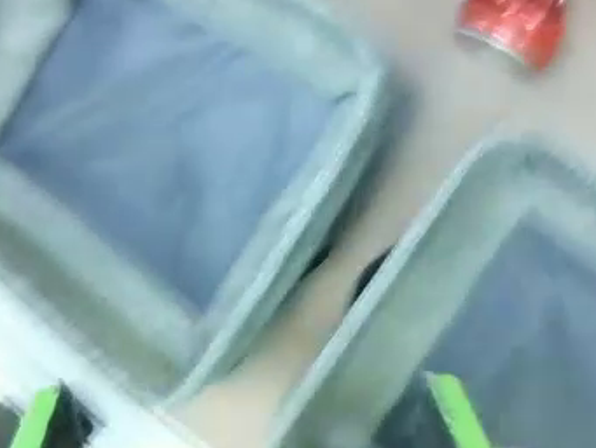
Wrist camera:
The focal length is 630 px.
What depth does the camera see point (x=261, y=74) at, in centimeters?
About 37.4 cm.

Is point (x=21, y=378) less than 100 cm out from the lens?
Yes.

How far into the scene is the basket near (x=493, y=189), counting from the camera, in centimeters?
About 32.0 cm.

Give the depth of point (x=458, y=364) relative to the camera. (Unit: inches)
About 13.2 in.

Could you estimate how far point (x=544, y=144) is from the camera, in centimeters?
About 25.0 cm.

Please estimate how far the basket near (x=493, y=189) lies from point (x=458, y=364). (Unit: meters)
About 0.097 m.

